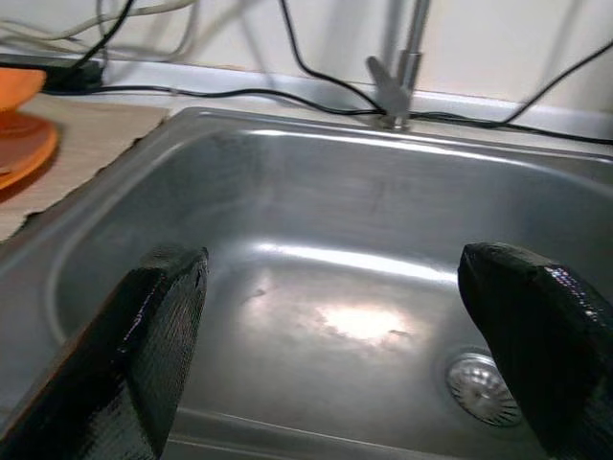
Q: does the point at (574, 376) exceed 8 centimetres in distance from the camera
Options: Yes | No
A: No
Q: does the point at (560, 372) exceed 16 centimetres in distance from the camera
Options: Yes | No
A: No
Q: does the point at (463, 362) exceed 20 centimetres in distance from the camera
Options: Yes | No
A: Yes
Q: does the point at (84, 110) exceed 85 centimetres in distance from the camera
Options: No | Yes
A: No
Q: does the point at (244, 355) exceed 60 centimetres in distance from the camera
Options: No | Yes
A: No
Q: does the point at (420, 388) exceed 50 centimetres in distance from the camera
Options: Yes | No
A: No
